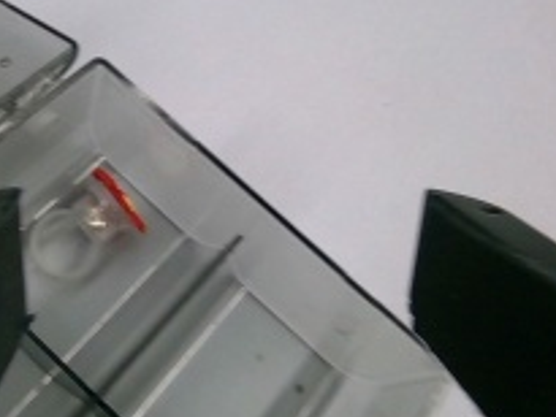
depth to the point at (39, 299) = 16.7 centimeters
proximity winner the point at (343, 253) vs the point at (69, 47) = the point at (69, 47)
the point at (204, 220) depth from viewpoint = 17.8 centimeters
camera-to-point at (158, 66) distance = 21.4 centimeters
the point at (343, 253) ↔ the point at (204, 220) distance = 5.8 centimeters
the point at (96, 55)/the point at (28, 383) closer to camera = the point at (28, 383)
